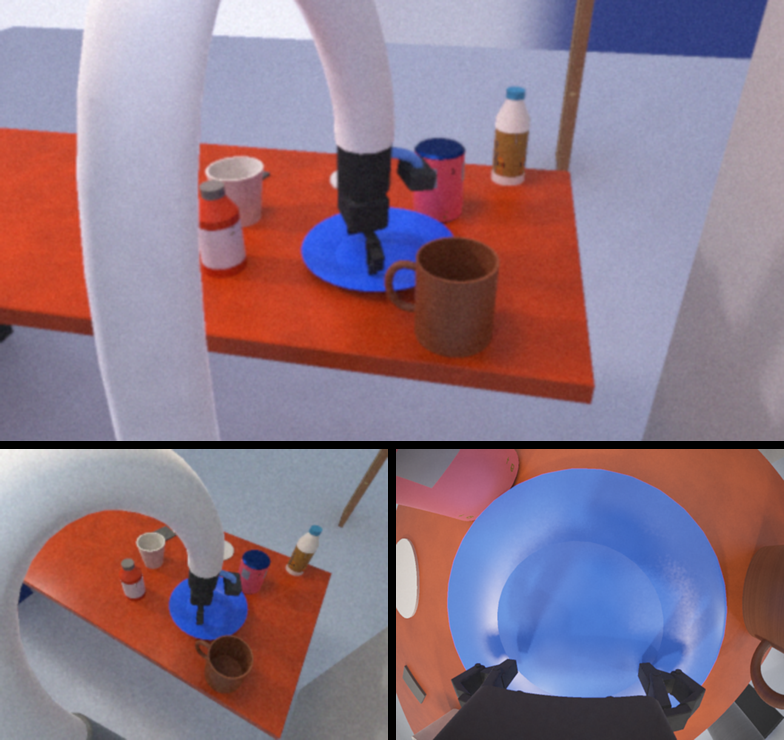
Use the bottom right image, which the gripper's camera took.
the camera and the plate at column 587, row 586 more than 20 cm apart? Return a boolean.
False
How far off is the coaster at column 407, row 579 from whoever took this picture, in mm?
121 mm
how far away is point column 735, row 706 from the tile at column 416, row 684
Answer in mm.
612 mm
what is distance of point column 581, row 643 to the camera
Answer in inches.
4.5 in
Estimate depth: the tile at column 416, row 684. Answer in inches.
6.0 in
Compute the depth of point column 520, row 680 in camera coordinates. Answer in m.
0.121 m
